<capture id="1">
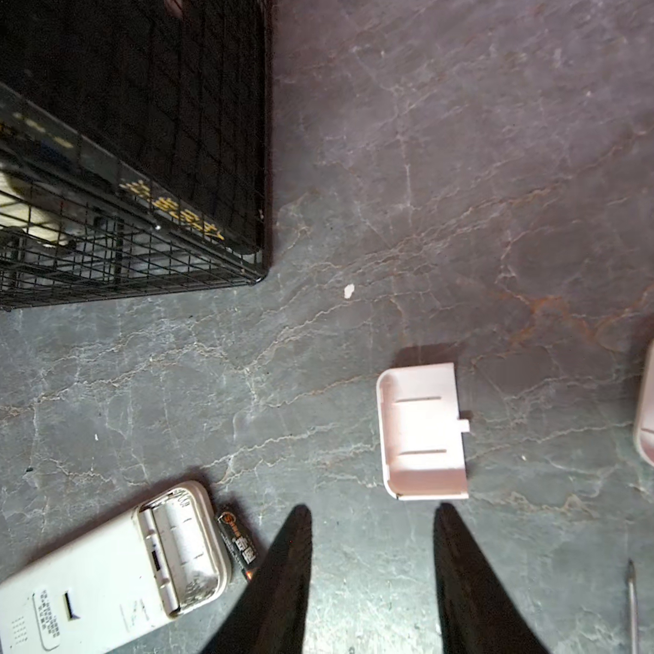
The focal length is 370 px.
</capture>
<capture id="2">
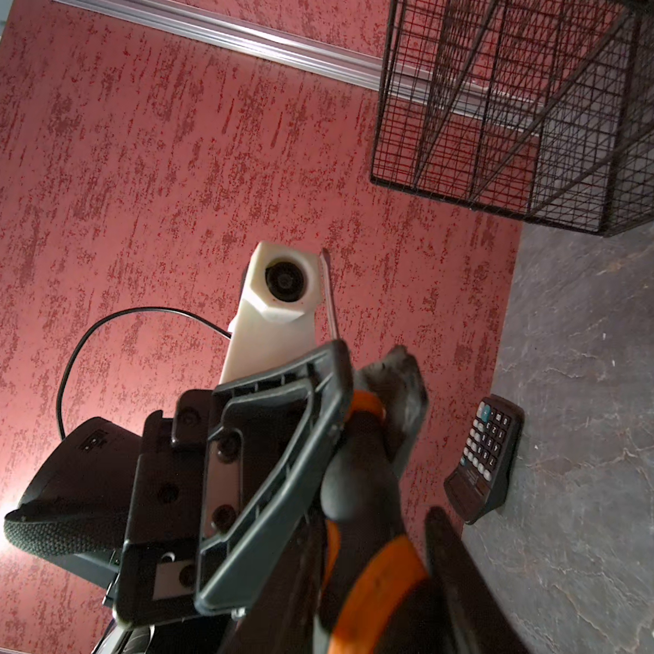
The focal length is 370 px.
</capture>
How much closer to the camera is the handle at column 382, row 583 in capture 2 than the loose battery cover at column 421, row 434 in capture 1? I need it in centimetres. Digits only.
10.6
